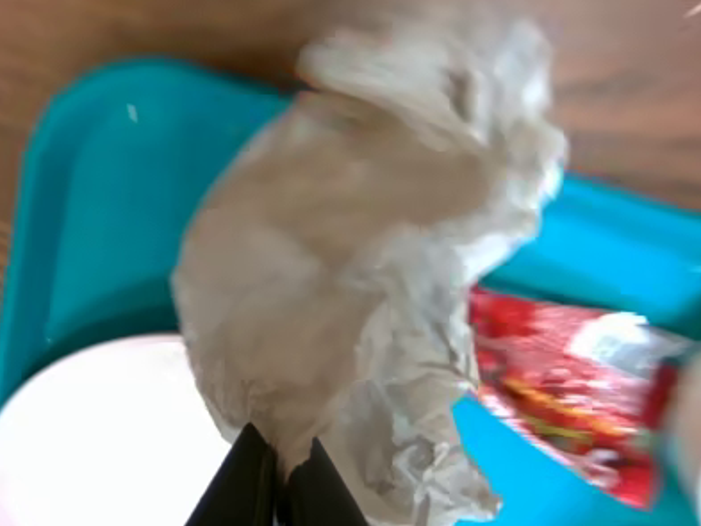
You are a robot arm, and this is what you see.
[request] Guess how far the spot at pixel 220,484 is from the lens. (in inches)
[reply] Maybe 2.8 inches.
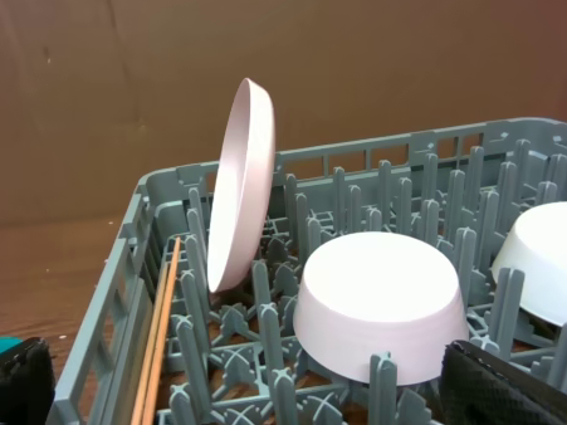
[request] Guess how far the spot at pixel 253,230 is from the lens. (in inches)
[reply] Maybe 11.0 inches.
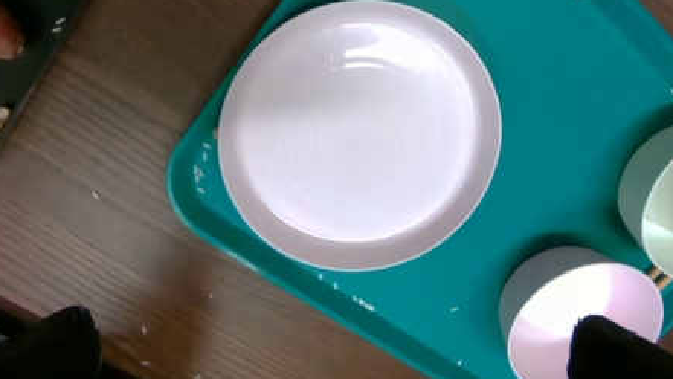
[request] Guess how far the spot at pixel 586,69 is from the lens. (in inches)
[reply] Maybe 13.5 inches.
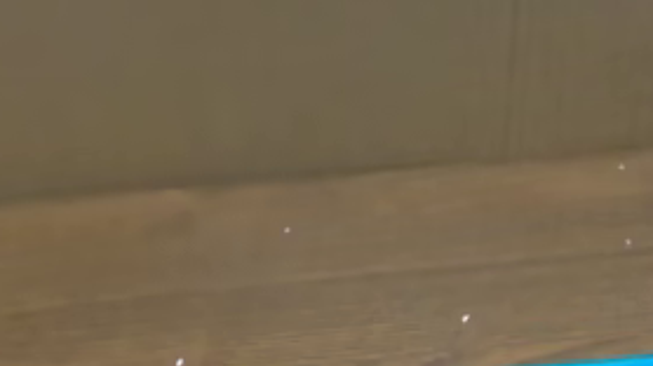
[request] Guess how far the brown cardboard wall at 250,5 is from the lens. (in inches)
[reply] Maybe 22.2 inches.
